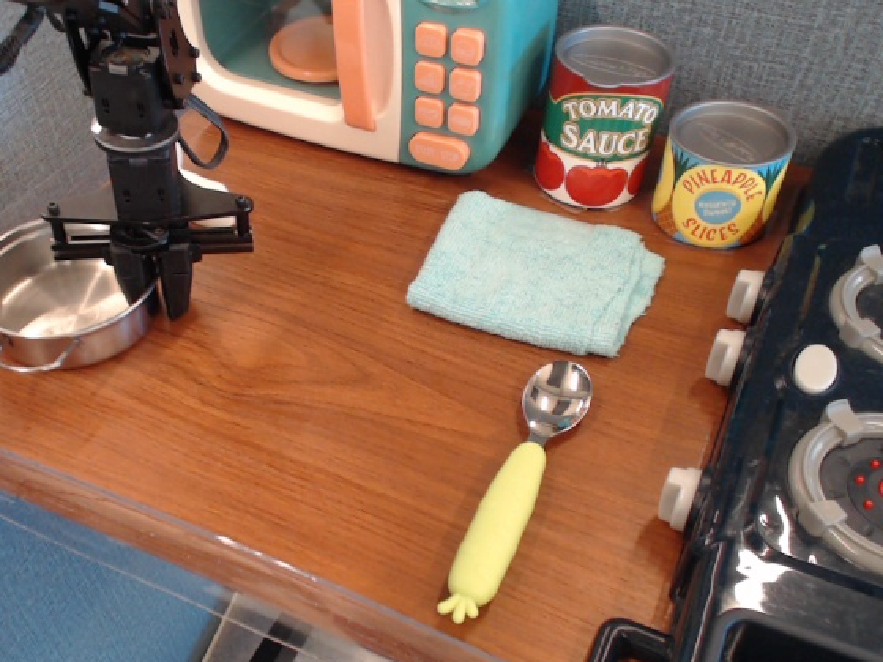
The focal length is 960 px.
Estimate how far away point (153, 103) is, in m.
0.425
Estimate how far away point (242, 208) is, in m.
0.481
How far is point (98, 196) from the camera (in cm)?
48.0
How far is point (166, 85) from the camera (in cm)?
43.1
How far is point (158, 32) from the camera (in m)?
0.401
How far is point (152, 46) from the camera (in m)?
0.430
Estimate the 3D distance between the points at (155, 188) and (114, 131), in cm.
3.3
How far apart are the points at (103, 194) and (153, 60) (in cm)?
8.7
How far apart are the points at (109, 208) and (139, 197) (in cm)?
2.3
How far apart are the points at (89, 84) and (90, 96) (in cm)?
0.8
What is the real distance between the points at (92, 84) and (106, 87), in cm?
1.7
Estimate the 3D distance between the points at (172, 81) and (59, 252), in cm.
11.5
